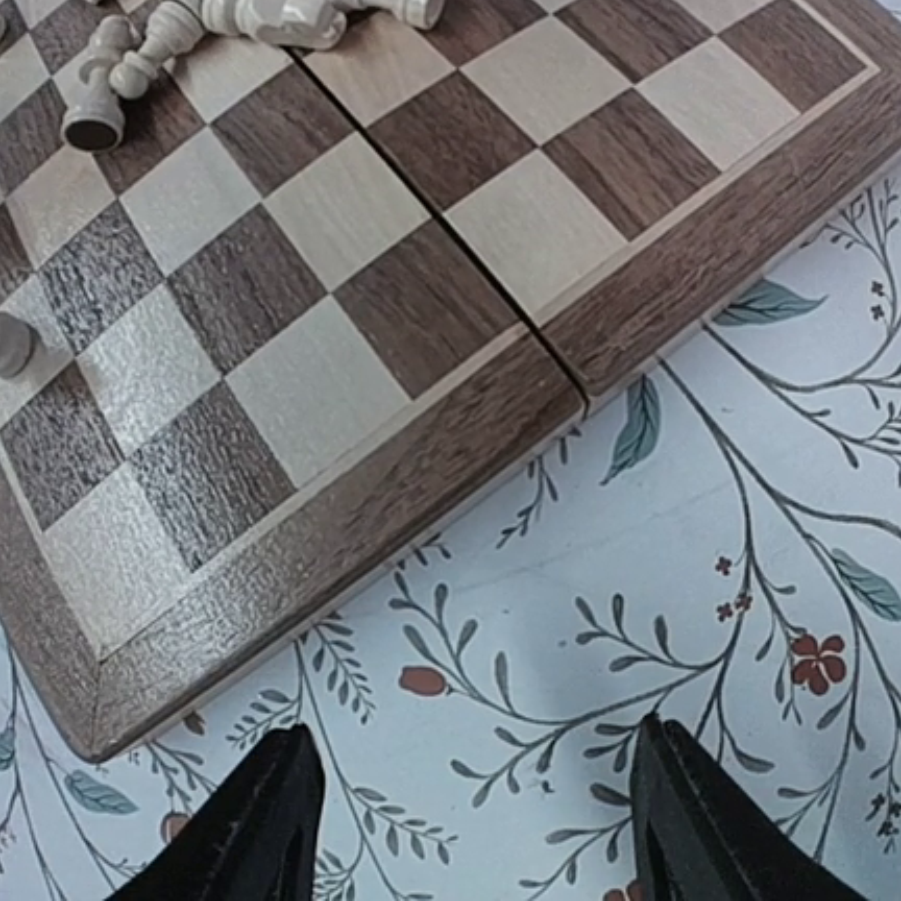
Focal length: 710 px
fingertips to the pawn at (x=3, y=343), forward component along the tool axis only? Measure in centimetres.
Roughly 7.8 cm.
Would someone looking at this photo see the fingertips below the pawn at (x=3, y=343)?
Yes.
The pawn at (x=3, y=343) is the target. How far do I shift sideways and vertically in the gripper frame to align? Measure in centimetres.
Move 11.3 cm left and 3.5 cm up.
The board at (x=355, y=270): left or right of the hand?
left
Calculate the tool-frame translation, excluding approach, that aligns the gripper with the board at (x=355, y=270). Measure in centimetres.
Move 2.4 cm left and 4.7 cm up.
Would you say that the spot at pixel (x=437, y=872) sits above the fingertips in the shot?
No.
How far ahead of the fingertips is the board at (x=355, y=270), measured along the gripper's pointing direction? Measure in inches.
3.4 in more.
